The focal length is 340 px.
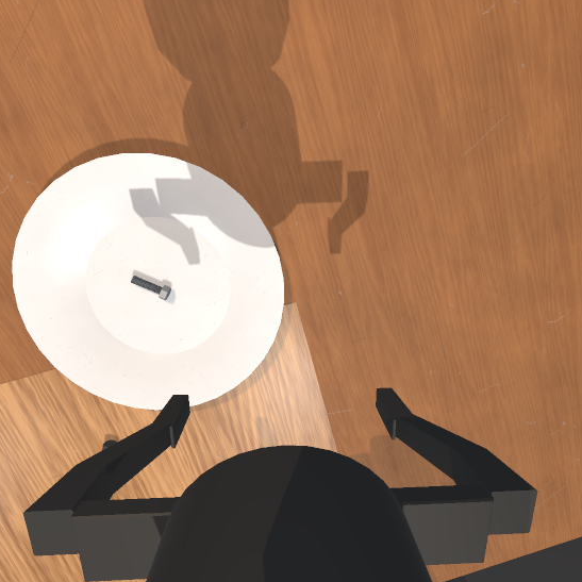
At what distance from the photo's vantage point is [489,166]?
24.5cm

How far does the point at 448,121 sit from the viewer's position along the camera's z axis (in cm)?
23.6

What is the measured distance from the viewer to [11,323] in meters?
0.25

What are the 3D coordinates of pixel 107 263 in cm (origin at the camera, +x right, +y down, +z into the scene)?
(-13.0, -2.0, 24.0)

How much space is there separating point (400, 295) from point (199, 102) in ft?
0.65

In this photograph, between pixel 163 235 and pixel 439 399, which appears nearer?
pixel 163 235

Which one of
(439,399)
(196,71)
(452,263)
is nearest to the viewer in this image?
(196,71)

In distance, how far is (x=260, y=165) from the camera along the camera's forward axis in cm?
23.5

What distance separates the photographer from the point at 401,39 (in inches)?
8.72

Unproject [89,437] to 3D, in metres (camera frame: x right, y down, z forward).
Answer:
(-0.166, 0.121, 0.277)

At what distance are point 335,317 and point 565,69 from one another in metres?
0.23

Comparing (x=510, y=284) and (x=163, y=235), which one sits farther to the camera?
(x=510, y=284)

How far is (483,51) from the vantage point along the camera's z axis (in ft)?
0.74

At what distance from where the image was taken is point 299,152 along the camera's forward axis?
234 millimetres

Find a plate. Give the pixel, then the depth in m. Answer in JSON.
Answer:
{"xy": [158, 246], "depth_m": 0.239}

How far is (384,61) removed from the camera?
0.22m

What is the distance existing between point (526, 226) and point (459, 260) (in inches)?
2.19

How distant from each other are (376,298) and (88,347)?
0.717ft

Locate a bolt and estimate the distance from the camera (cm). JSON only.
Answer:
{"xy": [152, 287], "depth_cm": 23.9}
